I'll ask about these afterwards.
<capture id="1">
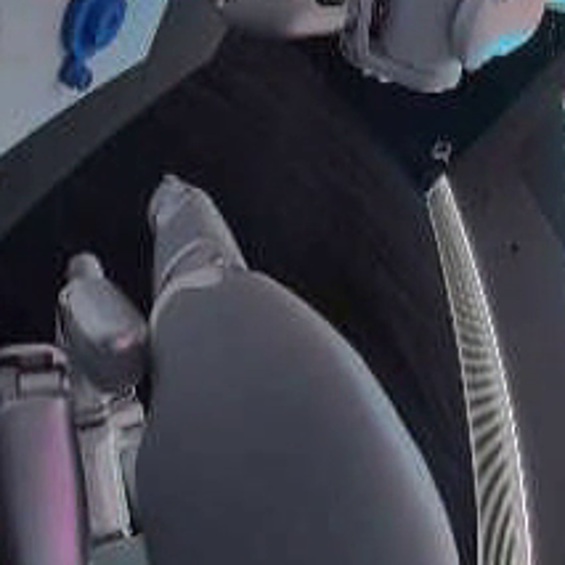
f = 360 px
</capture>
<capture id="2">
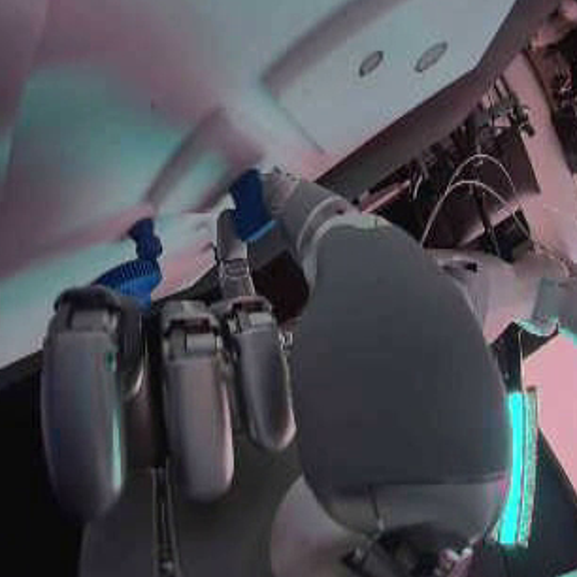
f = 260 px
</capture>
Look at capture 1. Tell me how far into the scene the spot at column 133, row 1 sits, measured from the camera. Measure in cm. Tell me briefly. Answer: Roughly 26.5cm.
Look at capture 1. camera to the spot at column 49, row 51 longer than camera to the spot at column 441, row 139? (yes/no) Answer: No.
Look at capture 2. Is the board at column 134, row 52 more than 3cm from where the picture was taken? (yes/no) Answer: Yes.
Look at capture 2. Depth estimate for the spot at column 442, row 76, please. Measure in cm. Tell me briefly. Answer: About 14.5cm.
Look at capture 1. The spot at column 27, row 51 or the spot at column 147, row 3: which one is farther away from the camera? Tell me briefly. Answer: My answer is the spot at column 147, row 3.
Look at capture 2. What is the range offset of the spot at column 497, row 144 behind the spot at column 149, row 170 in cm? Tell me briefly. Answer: 90.5cm.
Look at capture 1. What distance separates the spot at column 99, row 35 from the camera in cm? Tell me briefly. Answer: I'd say 21.0cm.
